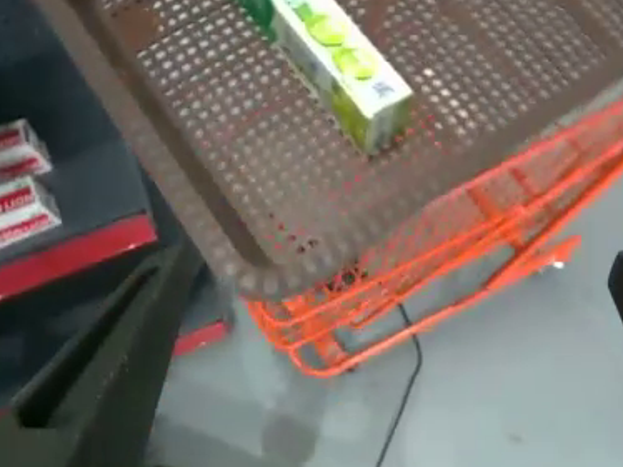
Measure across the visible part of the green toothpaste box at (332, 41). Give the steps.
Physical span ≈ 5.2 cm
Endpoints: (298, 70), (354, 24)
Span in the image = √((354 − 298)² + (70 − 24)²) = 72 px
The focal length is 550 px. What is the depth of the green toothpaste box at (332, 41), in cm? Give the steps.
Depth = focal length × physical span / span in the image = 550 × 5.2 / 72 = 39.7 cm
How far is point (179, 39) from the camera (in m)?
0.420
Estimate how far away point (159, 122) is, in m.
0.358
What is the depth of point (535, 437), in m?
1.124
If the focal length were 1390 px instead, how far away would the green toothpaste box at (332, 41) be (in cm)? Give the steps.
Depth = focal length × physical span / span in the image = 1390 × 5.2 / 72 = 100.4 cm
